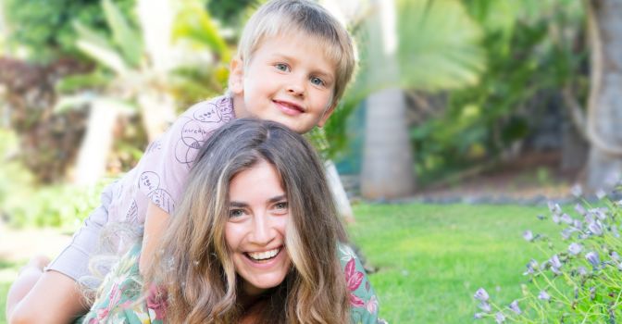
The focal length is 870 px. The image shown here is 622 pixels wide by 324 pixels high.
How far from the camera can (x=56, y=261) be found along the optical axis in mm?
3314

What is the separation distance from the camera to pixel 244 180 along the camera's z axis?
2594mm

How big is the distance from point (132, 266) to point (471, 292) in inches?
84.0

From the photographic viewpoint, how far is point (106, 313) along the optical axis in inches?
106

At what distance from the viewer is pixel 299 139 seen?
2748 millimetres

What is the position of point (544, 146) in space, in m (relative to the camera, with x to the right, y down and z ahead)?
(4.32, -0.28, 16.16)

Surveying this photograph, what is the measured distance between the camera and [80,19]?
50.7ft

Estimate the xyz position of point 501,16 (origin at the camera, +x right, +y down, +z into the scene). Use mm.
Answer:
(3068, -2351, 14094)

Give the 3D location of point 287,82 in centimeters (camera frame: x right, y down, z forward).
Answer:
(-8, -27, 295)

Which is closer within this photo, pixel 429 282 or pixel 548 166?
pixel 429 282

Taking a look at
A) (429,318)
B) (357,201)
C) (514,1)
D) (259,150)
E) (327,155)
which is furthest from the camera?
(514,1)

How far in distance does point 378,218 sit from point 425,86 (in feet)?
17.6

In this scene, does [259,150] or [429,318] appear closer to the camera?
[259,150]

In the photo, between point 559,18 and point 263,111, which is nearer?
point 263,111

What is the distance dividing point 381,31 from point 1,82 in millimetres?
7535

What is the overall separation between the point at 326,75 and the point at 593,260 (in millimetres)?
1094

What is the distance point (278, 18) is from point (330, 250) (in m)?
0.84

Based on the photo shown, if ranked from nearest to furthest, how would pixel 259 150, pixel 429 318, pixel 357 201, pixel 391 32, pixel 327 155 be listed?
pixel 259 150, pixel 429 318, pixel 327 155, pixel 357 201, pixel 391 32

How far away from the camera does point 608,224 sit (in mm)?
3180

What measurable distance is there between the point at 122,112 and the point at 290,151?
1278 cm

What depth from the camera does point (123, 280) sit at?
108 inches

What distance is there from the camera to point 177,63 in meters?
13.6

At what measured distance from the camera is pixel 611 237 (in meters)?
2.80
